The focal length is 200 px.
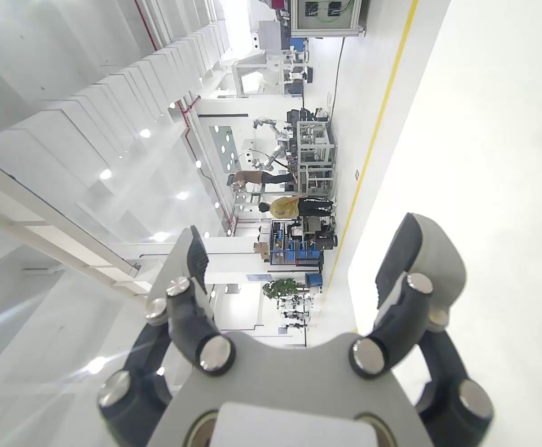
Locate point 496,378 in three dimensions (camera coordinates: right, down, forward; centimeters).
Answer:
(29.0, 19.9, 23.4)

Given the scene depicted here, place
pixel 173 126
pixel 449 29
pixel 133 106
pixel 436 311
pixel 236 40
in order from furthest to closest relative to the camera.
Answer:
pixel 236 40 > pixel 173 126 > pixel 133 106 > pixel 449 29 > pixel 436 311

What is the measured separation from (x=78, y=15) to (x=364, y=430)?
242.74 inches

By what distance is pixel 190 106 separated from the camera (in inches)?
220.09

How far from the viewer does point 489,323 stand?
24.0 centimetres

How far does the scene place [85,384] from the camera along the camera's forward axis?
3.889 m

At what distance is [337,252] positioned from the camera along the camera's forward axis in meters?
4.006

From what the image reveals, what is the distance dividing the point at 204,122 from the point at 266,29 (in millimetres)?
3318

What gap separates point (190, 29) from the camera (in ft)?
16.679

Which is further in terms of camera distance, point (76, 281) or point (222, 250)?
point (222, 250)

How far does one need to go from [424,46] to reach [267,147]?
5.242 meters

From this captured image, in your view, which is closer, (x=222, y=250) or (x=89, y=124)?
(x=89, y=124)

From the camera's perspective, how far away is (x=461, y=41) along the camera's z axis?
10.14 inches

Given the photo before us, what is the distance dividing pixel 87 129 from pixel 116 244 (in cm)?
213.6

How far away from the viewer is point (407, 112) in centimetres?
148.1

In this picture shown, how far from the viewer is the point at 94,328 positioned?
418.1 cm

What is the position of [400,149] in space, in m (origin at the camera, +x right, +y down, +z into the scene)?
(0.314, -0.179, 0.437)

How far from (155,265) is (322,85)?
227.43 inches

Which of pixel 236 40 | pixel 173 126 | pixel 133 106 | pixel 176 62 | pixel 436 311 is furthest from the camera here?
pixel 236 40

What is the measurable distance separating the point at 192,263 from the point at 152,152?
562.2cm

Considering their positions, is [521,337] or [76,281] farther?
[76,281]

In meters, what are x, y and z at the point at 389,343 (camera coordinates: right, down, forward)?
(0.037, 0.037, 0.060)

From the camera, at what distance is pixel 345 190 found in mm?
3435
